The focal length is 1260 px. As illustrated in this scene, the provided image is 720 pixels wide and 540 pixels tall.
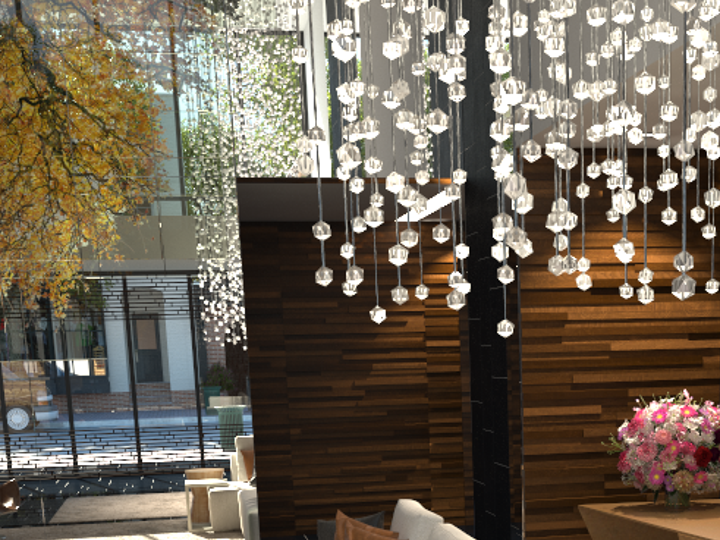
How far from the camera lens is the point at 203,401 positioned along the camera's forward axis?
875 cm

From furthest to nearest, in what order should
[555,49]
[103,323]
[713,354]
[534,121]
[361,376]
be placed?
[361,376] > [103,323] > [713,354] > [534,121] > [555,49]

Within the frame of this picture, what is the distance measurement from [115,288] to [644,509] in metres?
3.81

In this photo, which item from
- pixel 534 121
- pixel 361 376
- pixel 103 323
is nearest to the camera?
pixel 534 121

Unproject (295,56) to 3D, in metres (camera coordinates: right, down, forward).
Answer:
(-0.12, -0.42, 2.84)

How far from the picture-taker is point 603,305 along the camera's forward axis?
7.75 meters

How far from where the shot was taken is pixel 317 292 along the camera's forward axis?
38.8 ft

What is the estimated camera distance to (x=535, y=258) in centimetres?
770

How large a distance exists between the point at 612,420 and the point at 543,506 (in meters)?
0.68

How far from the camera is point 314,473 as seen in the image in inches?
462

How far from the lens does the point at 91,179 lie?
784 centimetres

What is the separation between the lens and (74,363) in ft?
28.4

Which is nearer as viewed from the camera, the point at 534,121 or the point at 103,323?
the point at 534,121

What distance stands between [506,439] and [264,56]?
2.95 meters

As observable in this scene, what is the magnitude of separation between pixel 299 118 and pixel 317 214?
2.46m

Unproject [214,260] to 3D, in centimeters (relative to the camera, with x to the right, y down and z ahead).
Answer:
(-95, -4, 882)

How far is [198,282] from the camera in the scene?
346 inches

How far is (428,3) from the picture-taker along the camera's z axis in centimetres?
912

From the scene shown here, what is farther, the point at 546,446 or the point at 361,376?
the point at 361,376

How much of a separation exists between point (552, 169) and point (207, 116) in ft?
6.62

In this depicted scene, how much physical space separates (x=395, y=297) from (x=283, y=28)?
6004 millimetres

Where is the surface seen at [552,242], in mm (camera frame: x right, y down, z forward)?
(1137, -161, 7731)

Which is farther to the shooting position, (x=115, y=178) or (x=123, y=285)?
(x=123, y=285)
